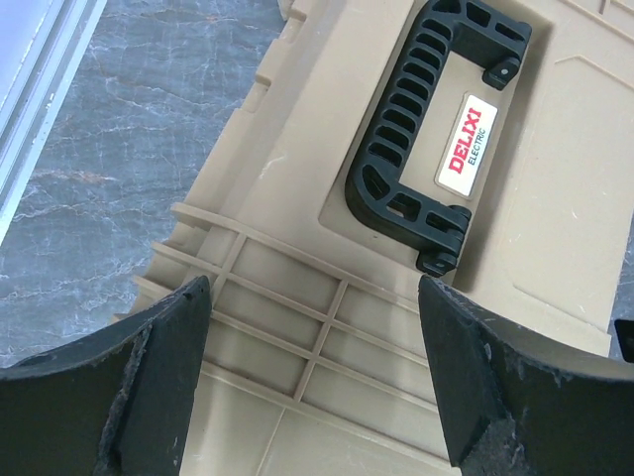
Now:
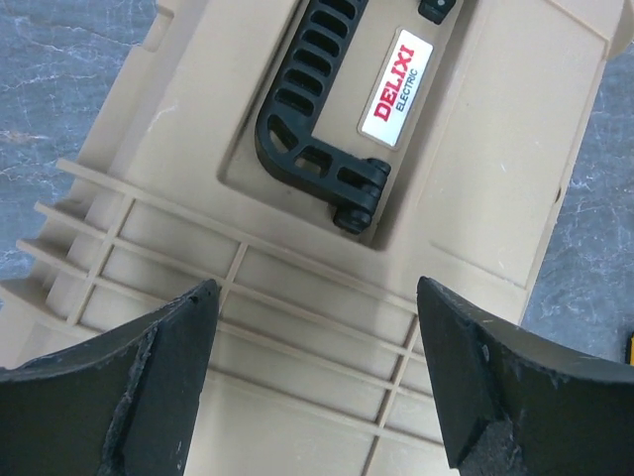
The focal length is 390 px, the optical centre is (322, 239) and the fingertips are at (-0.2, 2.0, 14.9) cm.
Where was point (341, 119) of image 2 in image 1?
[420, 171]
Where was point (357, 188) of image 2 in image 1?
[443, 232]
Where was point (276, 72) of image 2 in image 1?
[366, 130]
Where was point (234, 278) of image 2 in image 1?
[335, 314]
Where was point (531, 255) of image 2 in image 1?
[611, 299]
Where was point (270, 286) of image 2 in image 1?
[366, 323]
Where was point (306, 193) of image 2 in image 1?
[390, 238]
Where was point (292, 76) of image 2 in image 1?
[382, 132]
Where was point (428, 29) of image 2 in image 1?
[492, 94]
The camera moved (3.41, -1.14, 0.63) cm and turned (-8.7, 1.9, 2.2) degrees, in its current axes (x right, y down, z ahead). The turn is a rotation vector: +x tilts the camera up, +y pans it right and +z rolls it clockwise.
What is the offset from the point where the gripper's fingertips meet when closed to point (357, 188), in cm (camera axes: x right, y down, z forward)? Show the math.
In image 1: (443, 232)
Lens distortion: small
Without the rotation = (443, 232) rotated by (8.7, -1.9, -2.2) degrees = (429, 168)
Shift in x = 429 − 357 = 72 px
Pixels from centre = 429 − 322 = 107 px
Depth = (focal length × move right − pixels from centre × move ahead) / shift = (390 × 3.41 − 107 × 0.63) / 72 = (1329.9 − 67.41) / 72 = 1262.49 / 72 = 17.5 cm
Right of the camera = (x − centre x) × depth / focal length = (357 − 322) × 17.5 / 390 = 1.6 cm
Down from the camera = (y − centre y) × depth / focal length = (188 − 239) × 17.5 / 390 = -2.3 cm
From the fingertips = (right, down, depth) − fingertips = (1.6, -2.3, 17.5) − (-0.2, 2.0, 14.9) = (1.8, -4.3, 2.6) cm
Between the fingers? no
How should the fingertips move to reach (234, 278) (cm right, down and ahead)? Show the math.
In image 1: (335, 314)
Lens distortion: small
Without the rotation = (335, 314) rotated by (8.7, -1.9, -2.2) degrees = (324, 254)
Shift in x = 324 − 234 = 90 px
Pixels from centre = 324 − 322 = 2 px
Depth = (focal length × move right − pixels from centre × move ahead) / shift = (390 × 3.41 − 2 × 0.63) / 90 = (1329.9 − 1.26) / 90 = 1328.64 / 90 = 14.8 cm
Right of the camera = (x − centre x) × depth / focal length = (234 − 322) × 14.8 / 390 = -3.3 cm
Down from the camera = (y − centre y) × depth / focal length = (278 − 239) × 14.8 / 390 = 1.5 cm
From the fingertips = (right, down, depth) − fingertips = (-3.3, 1.5, 14.8) − (-0.2, 2.0, 14.9) = (-3.1, -0.5, -0.1) cm
Between the fingers? maybe
